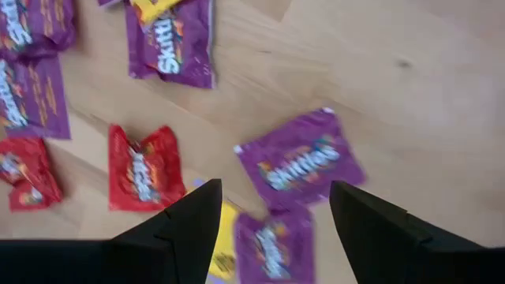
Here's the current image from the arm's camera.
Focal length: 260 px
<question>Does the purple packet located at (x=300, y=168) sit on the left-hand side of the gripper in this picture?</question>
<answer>No</answer>
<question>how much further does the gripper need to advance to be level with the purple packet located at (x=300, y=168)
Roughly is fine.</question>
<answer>8 cm</answer>
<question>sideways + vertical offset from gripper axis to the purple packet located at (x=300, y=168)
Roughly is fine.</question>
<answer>Right 3 cm, then down 3 cm</answer>
